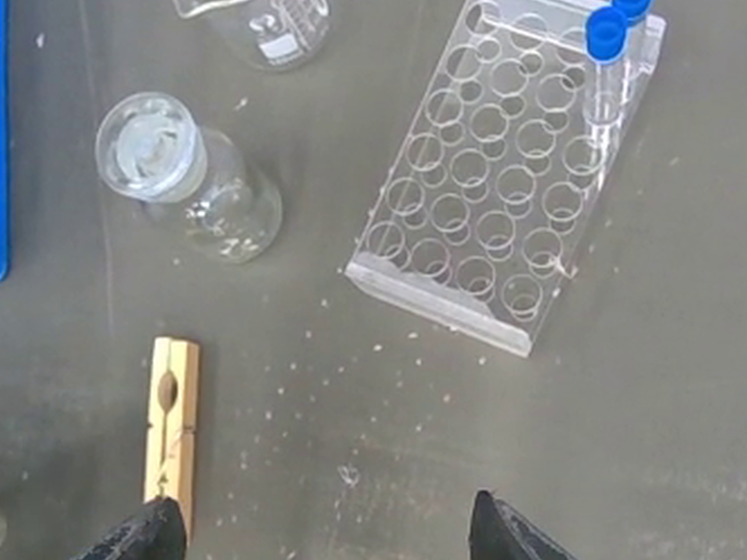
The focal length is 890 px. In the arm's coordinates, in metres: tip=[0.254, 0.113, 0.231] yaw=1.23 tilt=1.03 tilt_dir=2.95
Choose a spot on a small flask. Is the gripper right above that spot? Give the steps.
Small flask: at (192, 176)
Going straight down, the gripper lands at: (464, 521)
Gap right in the image ~ -0.084 m
Gap up in the image ~ 0.120 m
Image right, in the arm's axes = (cos(yaw), sin(yaw)) = (cos(1.23), sin(1.23)) = (0.334, 0.942)
Image up, in the arm's axes = (-sin(yaw), cos(yaw)) = (-0.942, 0.334)
Move = gap right * image right + gap up * image up = -0.084 * (0.334, 0.942) + 0.120 * (-0.942, 0.334) = (-0.141, -0.039) m
Target = tip + move = (0.254, 0.113) + (-0.141, -0.039) = (0.113, 0.074) m
Distance to move = sqrt((-0.141)**2 + (-0.039)**2) = 0.146 m
Lined up (within 0.02 m)? 0.146 >= 0.02, so no
